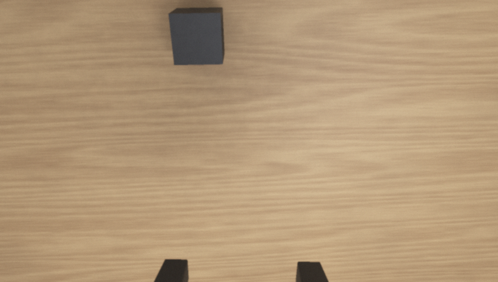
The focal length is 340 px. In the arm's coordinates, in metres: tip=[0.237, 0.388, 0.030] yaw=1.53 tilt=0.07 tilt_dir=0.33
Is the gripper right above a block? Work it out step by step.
Block: pixel (197, 36)
Spot straight below the gripper: (241, 155)
Gap right in the picture ≈ -0.022 m
Gap up in the picture ≈ 0.079 m
Picture right, in the arm's axes = (cos(yaw), sin(yaw)) = (cos(1.53), sin(1.53)) = (0.041, 0.999)
Picture up, in the arm's axes = (-sin(yaw), cos(yaw)) = (-0.999, 0.041)
Move = gap right × picture right + gap up × picture up = -0.022 × (0.041, 0.999) + 0.079 × (-0.999, 0.041) = (-0.080, -0.019) m
Target = tip + move = (0.237, 0.388) + (-0.080, -0.019) = (0.157, 0.369) m
Length of the move = √((-0.080)² + (-0.019)²) = 0.082 m
Lined up (within 0.02 m)? 0.082 ≥ 0.02, so no
